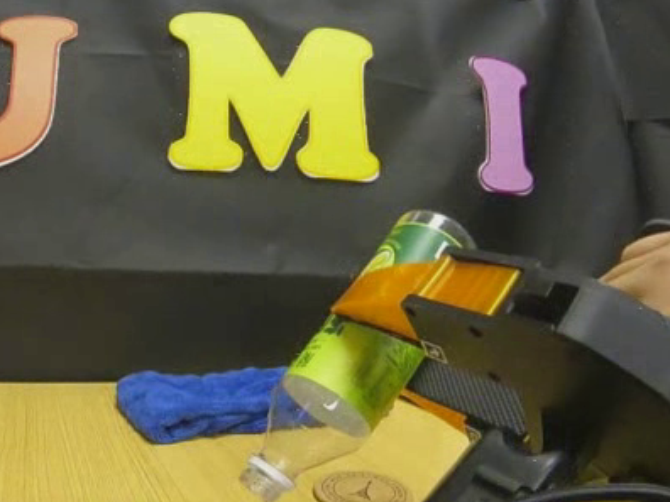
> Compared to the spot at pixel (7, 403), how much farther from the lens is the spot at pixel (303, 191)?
Depth difference is 28.7 centimetres.
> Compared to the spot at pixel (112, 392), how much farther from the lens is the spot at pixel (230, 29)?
Depth difference is 16.5 centimetres.
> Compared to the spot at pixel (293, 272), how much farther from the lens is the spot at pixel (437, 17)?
Depth difference is 19.4 centimetres.
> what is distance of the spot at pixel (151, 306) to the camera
I'd estimate 69.6 centimetres.
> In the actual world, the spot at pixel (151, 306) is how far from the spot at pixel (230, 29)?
Around 50.9 centimetres, point to point.
